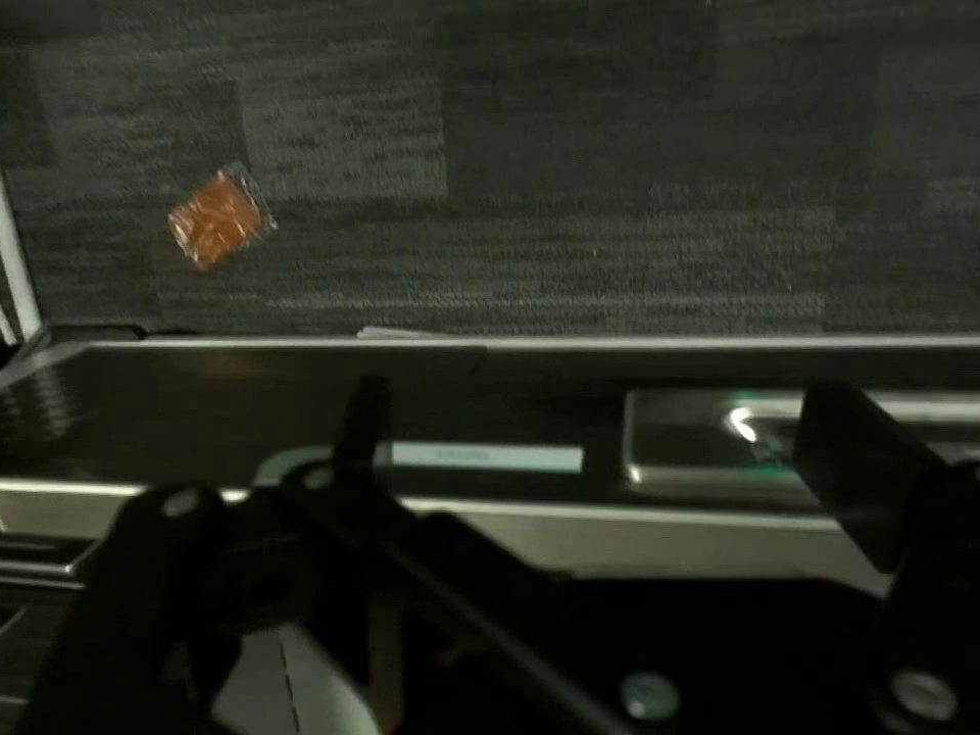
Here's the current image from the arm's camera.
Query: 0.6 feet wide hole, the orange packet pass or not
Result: Yes
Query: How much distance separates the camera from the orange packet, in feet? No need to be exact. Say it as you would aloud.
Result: Four feet
